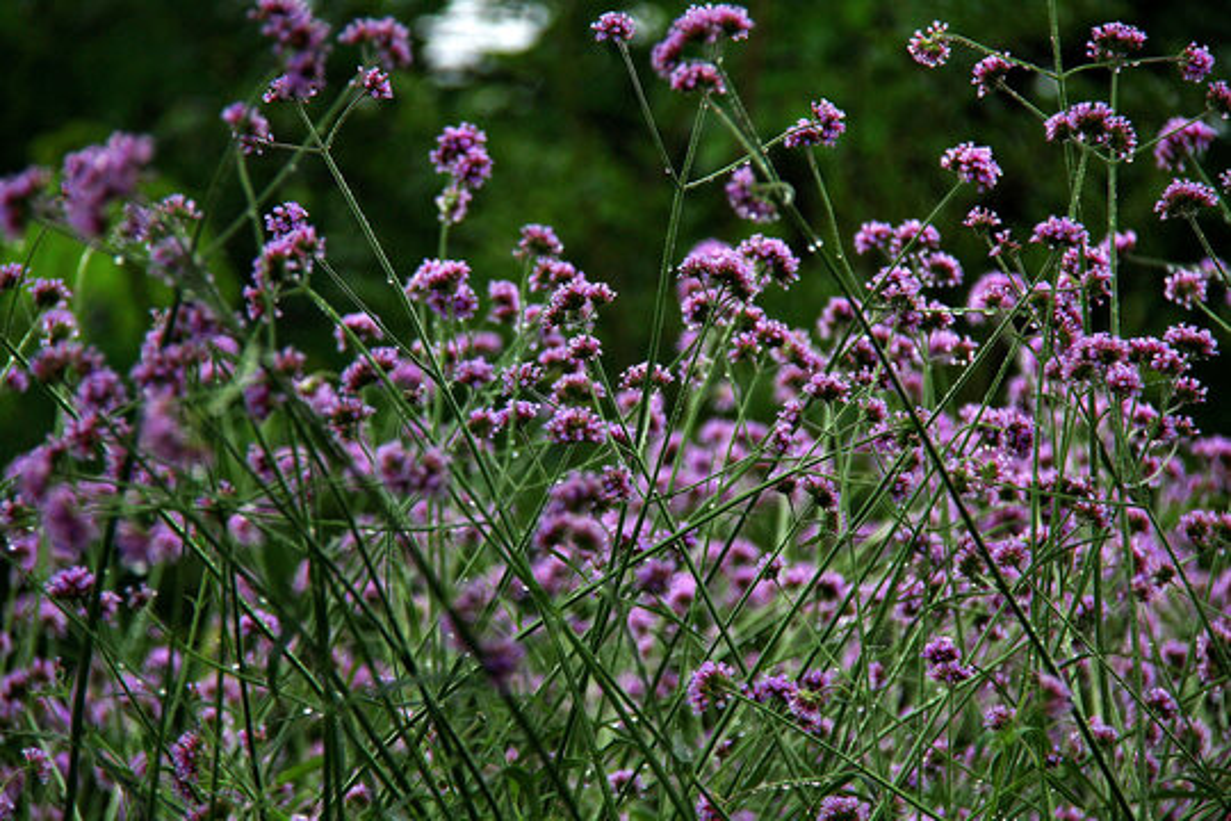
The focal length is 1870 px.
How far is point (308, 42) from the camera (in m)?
0.753
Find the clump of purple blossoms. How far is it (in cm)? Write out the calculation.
Location: (101, 179)
Endpoints: (69, 224), (137, 135)
Size in pixels = √((137 − 69)² + (224 − 135)²) = 112 px
True size ≈ 4.2 cm
Distance = focal length × true size ÷ size in pixels = 1870 × 4.2 ÷ 112 = 70.1 cm
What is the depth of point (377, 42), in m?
0.863
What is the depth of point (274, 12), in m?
0.767
